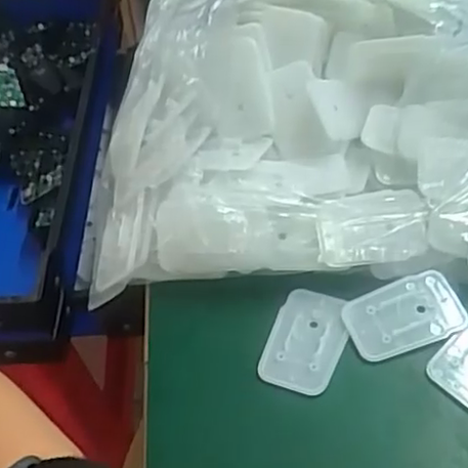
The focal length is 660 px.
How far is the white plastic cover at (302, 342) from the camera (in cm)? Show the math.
Edges: (325, 294), (287, 390)
True size ≈ 6.3 cm
Apparent size = √((325 - 287)² + (390 - 294)²) = 103 px
Depth = focal length × true size / apparent size = 660 × 6.3 / 103 = 40.4 cm
